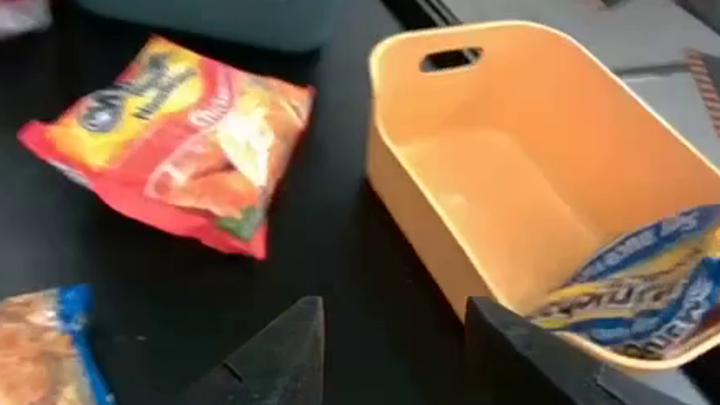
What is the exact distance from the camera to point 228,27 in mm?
372

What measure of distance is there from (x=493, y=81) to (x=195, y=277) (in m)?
0.22

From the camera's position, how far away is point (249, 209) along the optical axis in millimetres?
262

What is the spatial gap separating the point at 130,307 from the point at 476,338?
0.629ft

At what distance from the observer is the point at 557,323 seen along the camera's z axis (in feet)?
0.75

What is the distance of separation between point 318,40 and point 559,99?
0.17 metres

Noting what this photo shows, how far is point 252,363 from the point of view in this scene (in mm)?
74

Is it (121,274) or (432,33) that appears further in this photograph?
(432,33)

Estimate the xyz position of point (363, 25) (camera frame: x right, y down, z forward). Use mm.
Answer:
(3, -141, 440)

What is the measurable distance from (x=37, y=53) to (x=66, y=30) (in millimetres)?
31

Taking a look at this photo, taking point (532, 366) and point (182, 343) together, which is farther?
point (182, 343)

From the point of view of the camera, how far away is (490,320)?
0.302 ft

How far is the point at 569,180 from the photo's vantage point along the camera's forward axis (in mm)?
340

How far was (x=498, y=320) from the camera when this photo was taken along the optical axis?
0.09 meters

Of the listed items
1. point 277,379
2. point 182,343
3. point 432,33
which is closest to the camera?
point 277,379

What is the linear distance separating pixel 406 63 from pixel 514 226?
0.12 metres

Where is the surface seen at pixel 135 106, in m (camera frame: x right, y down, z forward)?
(-0.114, -0.049, 0.275)

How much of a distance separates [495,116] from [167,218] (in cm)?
22.3

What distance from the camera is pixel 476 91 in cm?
34.9

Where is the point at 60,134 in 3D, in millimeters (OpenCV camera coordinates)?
(-138, -31, 248)

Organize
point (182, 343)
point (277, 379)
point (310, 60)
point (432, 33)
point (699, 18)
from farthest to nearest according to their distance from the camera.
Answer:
point (699, 18), point (310, 60), point (432, 33), point (182, 343), point (277, 379)

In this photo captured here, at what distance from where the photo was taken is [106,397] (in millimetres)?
181
